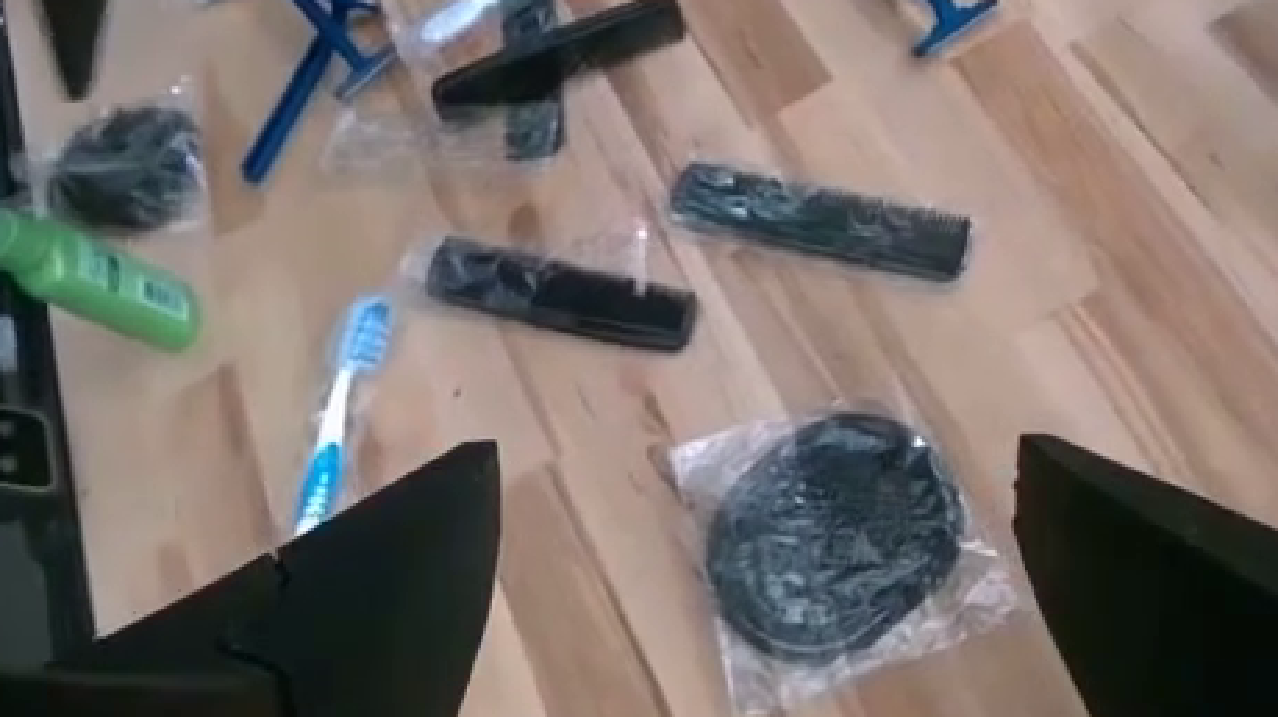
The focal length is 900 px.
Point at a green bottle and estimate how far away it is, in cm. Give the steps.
Pixel: (93, 282)
Edge pixels: (71, 312), (102, 246)
Apparent span = sqrt((102 - 71)^2 + (312 - 246)^2) = 73 px
Real span ≈ 3.1 cm
Distance = focal length * real span / apparent span = 900 * 3.1 / 73 = 38.2 cm
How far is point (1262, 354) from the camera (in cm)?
31.6
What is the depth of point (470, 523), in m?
0.092
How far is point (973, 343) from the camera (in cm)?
34.3
